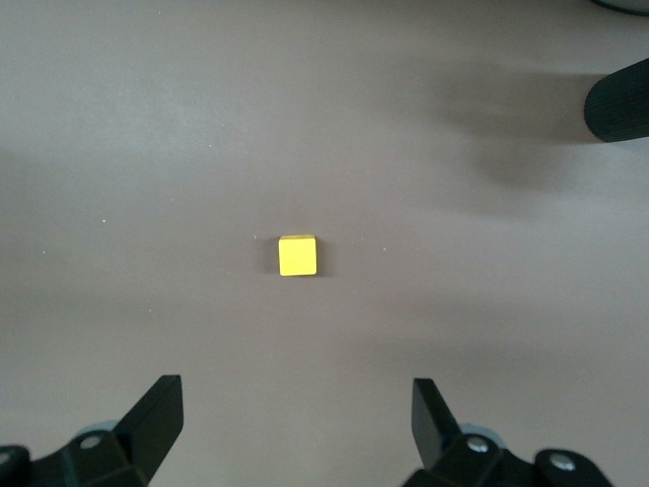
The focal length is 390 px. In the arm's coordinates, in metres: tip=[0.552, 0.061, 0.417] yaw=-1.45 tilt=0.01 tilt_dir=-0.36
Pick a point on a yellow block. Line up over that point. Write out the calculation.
Yellow block: at (298, 261)
Where the gripper would land: (314, 261)
Gap right in the picture ≈ -0.021 m
Gap up in the picture ≈ 0.001 m
Picture right, in the arm's axes = (cos(yaw), sin(yaw)) = (cos(-1.45), sin(-1.45)) = (0.121, -0.993)
Picture up, in the arm's axes = (-sin(yaw), cos(yaw)) = (0.993, 0.121)
Move = gap right * picture right + gap up * picture up = -0.021 * (0.121, -0.993) + 0.001 * (0.993, 0.121) = (-0.002, 0.021) m
Target = tip + move = (0.552, 0.061) + (-0.002, 0.021) = (0.550, 0.082) m
Distance to move = sqrt((-0.002)^2 + 0.021^2) = 0.021 m
Lined up before moving (within 0.02 m)? 0.021 >= 0.02, so no
